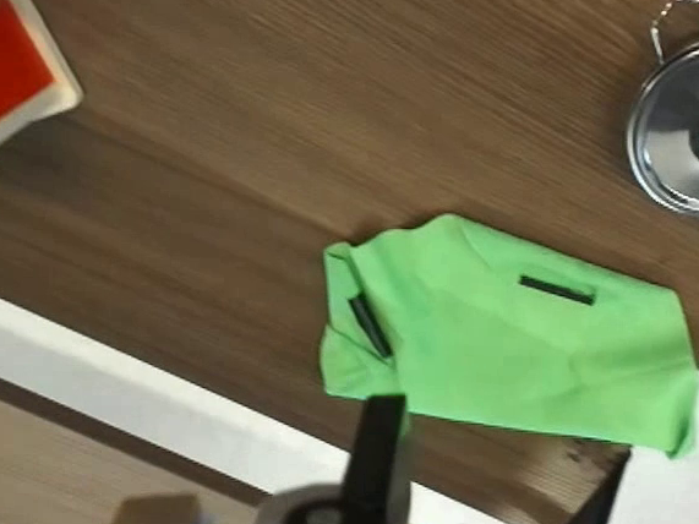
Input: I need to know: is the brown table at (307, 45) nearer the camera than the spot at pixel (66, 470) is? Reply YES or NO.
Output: YES
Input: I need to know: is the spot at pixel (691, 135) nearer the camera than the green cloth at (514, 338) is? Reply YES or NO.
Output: YES
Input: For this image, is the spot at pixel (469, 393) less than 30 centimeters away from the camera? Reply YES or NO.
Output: NO
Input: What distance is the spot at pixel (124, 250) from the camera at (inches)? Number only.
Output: 24.4
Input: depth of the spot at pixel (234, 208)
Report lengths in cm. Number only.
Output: 58.5
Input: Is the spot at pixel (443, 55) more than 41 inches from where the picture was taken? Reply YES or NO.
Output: NO
